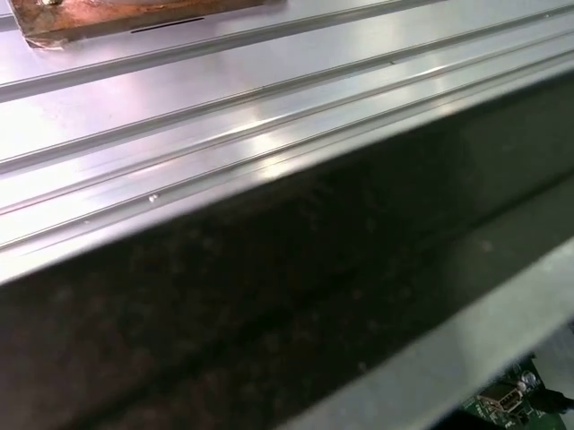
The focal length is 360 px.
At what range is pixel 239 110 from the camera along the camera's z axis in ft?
0.707

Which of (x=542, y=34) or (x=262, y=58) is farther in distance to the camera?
(x=542, y=34)

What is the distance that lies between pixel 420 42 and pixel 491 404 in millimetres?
240

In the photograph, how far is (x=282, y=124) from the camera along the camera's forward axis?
223 mm

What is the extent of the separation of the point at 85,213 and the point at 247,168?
3.53 inches

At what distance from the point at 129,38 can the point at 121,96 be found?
35 millimetres

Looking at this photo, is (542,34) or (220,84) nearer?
(220,84)

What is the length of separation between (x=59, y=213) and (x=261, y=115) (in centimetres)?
12.4

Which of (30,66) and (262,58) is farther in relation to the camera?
(262,58)

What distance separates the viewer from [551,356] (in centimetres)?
21.9

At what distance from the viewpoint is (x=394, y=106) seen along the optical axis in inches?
9.65

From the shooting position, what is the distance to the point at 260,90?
221 mm

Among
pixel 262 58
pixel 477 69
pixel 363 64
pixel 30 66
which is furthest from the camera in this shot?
pixel 477 69

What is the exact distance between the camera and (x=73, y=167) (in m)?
0.184

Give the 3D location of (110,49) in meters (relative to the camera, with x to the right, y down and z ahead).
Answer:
(-0.098, -0.095, 0.196)

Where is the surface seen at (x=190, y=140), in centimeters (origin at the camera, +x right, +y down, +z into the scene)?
(-5.5, -4.6, 20.5)

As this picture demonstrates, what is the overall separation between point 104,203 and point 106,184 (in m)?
0.011

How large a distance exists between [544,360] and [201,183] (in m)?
0.235

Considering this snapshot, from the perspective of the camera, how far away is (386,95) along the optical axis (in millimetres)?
247

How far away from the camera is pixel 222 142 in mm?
211

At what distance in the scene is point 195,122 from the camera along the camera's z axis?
8.14 inches

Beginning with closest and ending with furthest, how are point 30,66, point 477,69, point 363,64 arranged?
1. point 30,66
2. point 363,64
3. point 477,69

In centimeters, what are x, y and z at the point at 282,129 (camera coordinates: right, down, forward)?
(-0.2, -5.7, 22.2)
